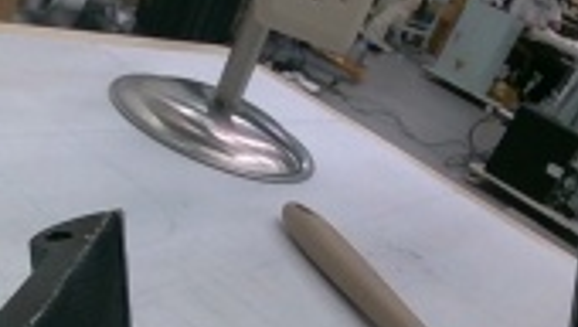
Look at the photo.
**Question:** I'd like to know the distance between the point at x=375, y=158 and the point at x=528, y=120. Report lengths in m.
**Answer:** 2.67 m

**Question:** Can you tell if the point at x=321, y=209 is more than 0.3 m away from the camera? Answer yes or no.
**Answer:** yes

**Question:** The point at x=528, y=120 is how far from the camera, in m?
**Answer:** 3.12 m

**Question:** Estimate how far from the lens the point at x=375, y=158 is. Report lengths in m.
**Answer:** 0.62 m

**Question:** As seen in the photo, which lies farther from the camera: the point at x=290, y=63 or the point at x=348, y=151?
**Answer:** the point at x=290, y=63

